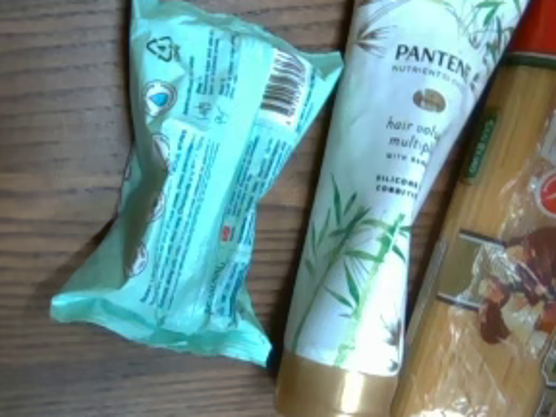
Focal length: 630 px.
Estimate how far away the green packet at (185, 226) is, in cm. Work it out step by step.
True size ~ 12.1 cm
Opposite edges: (156, 344), (238, 21)
Size in the image = sqrt((238 - 156)**2 + (344 - 21)**2) = 333 px
Depth = focal length * true size / size in the image = 630 * 12.1 / 333 = 22.9 cm
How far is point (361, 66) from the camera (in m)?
0.237
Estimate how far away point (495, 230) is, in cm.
26.5
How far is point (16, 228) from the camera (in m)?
0.232
